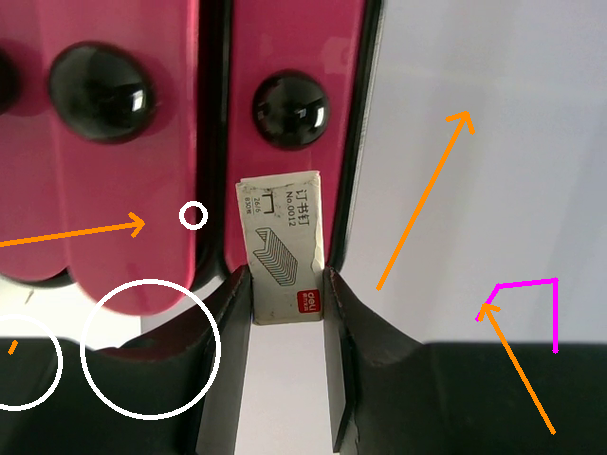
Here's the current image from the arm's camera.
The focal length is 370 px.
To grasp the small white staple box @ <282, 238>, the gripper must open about 1.1 inches.
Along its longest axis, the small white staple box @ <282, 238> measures 2.2 inches.
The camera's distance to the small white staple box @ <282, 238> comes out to 5.4 inches.
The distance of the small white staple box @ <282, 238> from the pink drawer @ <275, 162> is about 1.7 inches.
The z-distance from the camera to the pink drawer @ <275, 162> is 6.4 inches.
